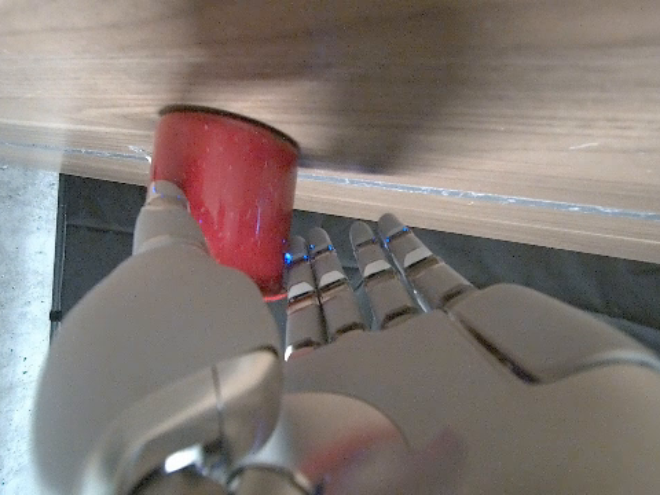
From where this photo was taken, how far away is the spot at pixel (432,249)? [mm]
482 mm.

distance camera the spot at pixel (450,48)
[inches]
The spot at pixel (450,48) sits about 3.1 in away.

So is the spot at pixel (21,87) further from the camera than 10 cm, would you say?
Yes.

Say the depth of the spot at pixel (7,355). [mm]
Approximately 679 mm.

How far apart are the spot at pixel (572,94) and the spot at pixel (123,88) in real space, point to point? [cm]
Around 16.6 cm, point to point.

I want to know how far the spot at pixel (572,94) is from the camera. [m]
That's 0.089 m.

